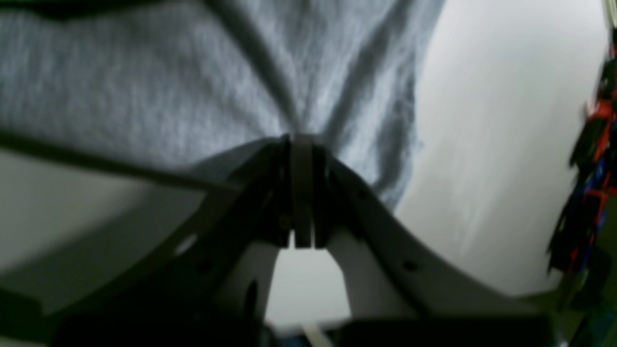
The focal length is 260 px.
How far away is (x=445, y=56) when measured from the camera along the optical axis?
0.544 feet

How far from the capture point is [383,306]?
0.061 metres

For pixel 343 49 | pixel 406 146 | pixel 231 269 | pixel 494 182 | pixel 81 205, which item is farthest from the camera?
pixel 494 182

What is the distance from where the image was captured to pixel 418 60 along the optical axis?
0.508 ft

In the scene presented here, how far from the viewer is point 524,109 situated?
0.829 feet

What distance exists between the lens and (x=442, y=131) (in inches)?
7.38

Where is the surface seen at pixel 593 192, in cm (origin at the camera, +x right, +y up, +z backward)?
(46.4, -3.1, -42.4)

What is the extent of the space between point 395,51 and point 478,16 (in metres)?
0.079

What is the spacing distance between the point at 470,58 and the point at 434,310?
0.191m

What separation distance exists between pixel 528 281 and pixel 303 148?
0.539 m

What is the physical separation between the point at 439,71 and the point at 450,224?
136 mm

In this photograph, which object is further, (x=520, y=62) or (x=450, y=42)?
(x=520, y=62)

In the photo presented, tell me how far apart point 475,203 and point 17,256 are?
30.3cm

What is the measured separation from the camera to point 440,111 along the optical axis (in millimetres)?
179

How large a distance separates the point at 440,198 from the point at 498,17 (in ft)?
0.446

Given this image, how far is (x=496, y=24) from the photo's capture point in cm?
18.6

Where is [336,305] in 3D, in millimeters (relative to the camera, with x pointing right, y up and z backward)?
(18, -88, -176)

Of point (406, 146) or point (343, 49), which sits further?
point (406, 146)

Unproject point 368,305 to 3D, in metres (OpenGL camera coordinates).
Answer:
(0.016, -0.035, -0.071)

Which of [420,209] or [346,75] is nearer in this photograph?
[346,75]

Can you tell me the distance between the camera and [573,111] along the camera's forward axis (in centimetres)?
34.2

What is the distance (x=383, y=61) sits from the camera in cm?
14.2

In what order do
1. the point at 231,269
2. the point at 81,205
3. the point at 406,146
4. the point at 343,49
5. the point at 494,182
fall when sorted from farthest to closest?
the point at 494,182, the point at 406,146, the point at 343,49, the point at 81,205, the point at 231,269
